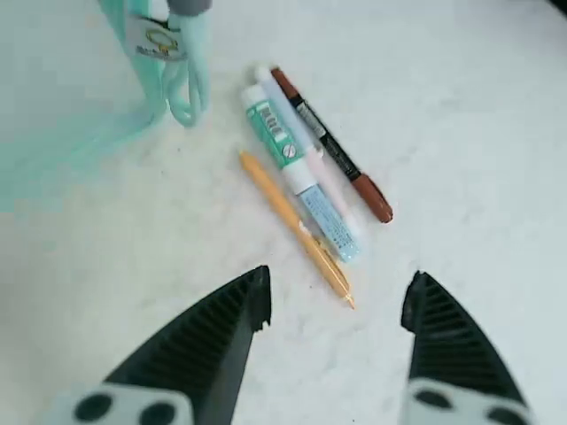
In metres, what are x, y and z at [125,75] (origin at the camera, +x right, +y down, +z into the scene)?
(-0.120, -0.098, 0.288)

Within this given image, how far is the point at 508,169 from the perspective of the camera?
33.9cm

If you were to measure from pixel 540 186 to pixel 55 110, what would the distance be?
386 millimetres

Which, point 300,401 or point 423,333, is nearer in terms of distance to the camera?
point 423,333

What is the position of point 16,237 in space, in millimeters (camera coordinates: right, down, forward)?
(-182, 16, 263)

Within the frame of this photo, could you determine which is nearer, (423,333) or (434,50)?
(423,333)

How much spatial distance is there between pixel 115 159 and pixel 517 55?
1.125ft

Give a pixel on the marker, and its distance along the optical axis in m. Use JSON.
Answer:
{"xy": [331, 150], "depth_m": 0.311}

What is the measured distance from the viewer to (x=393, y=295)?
0.31 m

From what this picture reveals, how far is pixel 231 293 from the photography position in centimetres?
11.8

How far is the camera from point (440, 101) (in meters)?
0.33

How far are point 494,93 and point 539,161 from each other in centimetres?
7.1

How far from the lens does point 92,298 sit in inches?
10.62

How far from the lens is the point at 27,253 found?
26.4 centimetres

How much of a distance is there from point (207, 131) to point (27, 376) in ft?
0.67

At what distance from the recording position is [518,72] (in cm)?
34.8

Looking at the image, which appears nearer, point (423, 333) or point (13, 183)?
point (423, 333)

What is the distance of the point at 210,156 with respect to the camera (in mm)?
294
